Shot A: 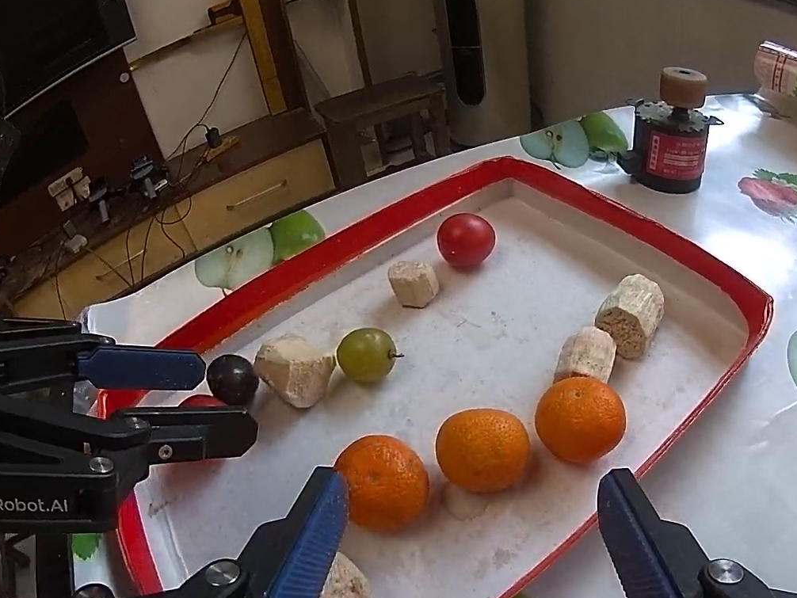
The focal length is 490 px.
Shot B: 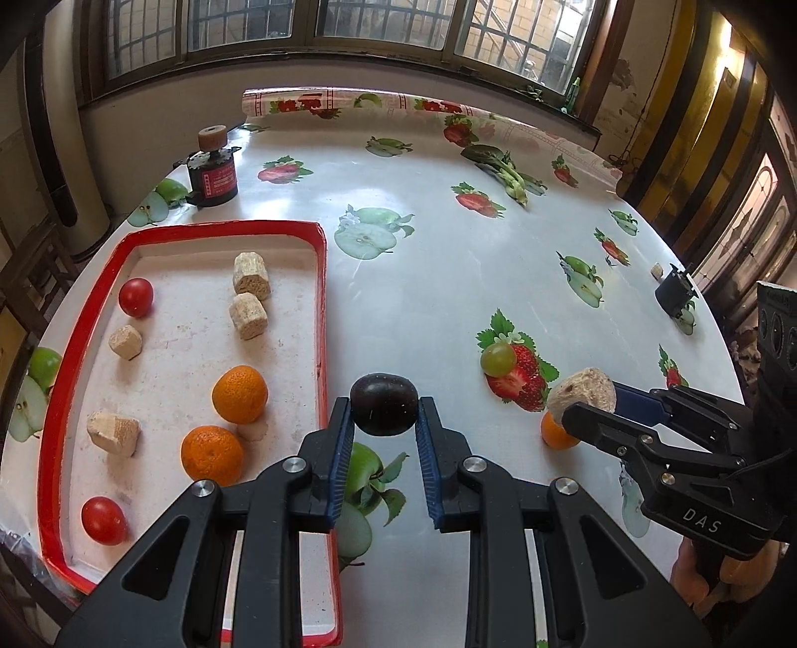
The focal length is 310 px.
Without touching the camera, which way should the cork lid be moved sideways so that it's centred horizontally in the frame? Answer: right
